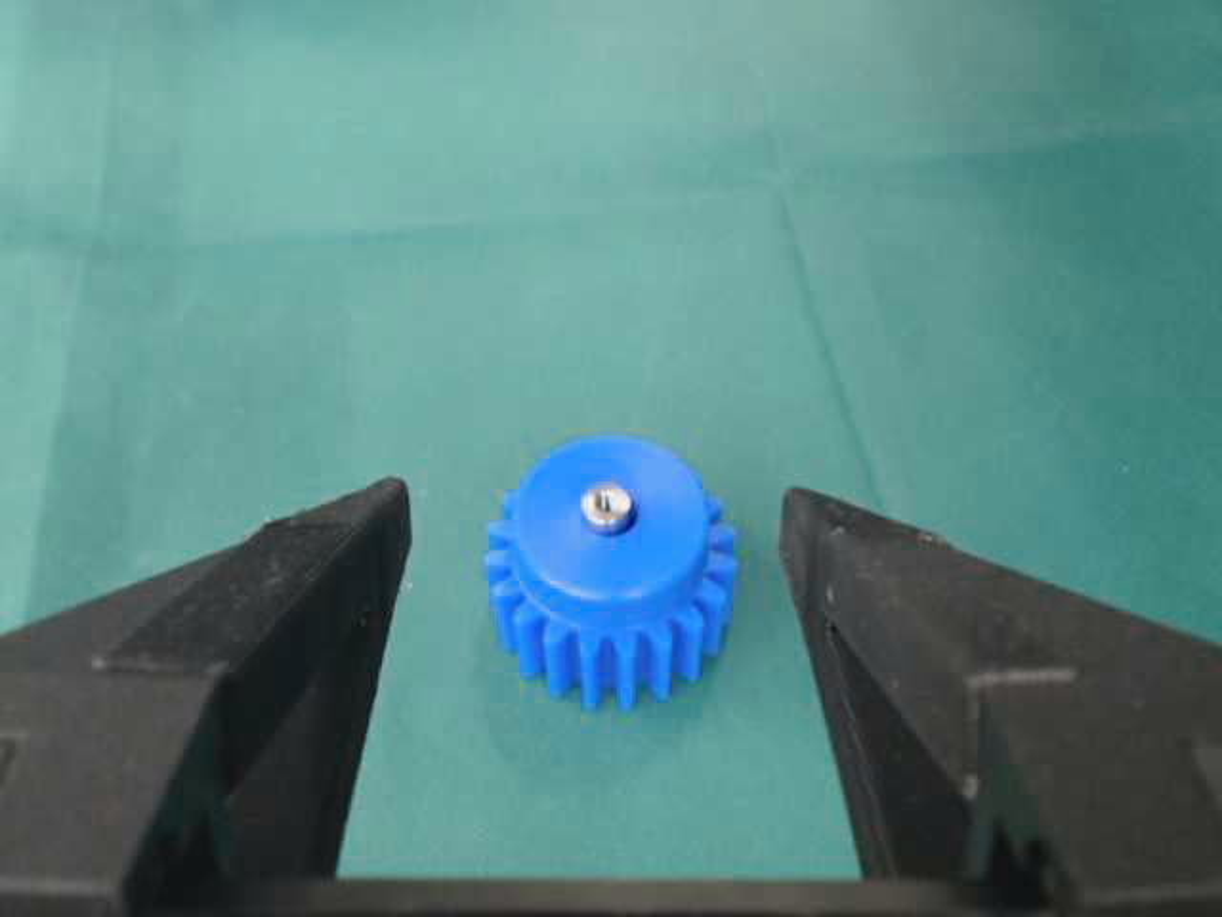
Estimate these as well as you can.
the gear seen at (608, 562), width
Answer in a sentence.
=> That'd be about 0.063 metres.
